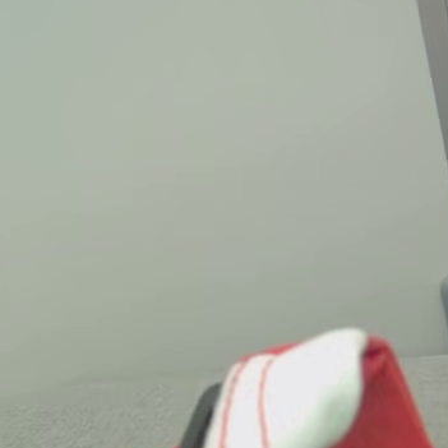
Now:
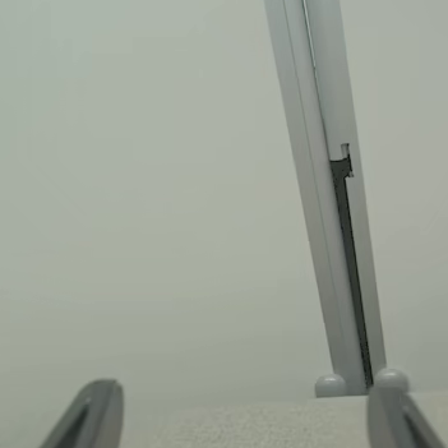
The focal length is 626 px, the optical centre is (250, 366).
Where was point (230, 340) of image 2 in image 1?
[320, 235]
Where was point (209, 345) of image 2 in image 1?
[293, 243]
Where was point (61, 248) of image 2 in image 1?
[86, 128]
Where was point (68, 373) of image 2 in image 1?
[121, 286]
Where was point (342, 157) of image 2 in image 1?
out of view
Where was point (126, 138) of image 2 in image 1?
out of view
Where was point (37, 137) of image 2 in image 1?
out of view
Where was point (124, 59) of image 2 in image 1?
out of view
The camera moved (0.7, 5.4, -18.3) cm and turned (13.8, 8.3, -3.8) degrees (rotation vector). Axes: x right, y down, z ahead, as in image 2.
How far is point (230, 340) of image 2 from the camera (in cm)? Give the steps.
Match in image 1: (320, 235)
Lens distortion: small
With the camera's turn undone = (320, 235) rotated by (-13.8, -8.3, 3.8) degrees = (232, 390)
Shift in y = 390 − 340 = 50 px
Pixels from centre = 390 − 366 = 24 px
Depth = (focal length × move down − pixels from centre × move ahead) ÷ shift = (626 × 5.4 − 24 × (-18.3)) ÷ 50 = (3380.4 − (-439.2)) ÷ 50 = 3819.6 ÷ 50 = 76.4 cm
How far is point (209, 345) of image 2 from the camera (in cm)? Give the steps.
Match in image 1: (293, 243)
Lens distortion: small
With the camera's turn undone = (293, 243) rotated by (-13.8, -8.3, 3.8) degrees = (205, 396)
Shift in y = 396 − 345 = 51 px
Pixels from centre = 396 − 366 = 30 px
Depth = (focal length × move down − pixels from centre × move ahead) ÷ shift = (626 × 5.4 − 30 × (-18.3)) ÷ 51 = (3380.4 − (-549)) ÷ 51 = 3929.4 ÷ 51 = 77.0 cm
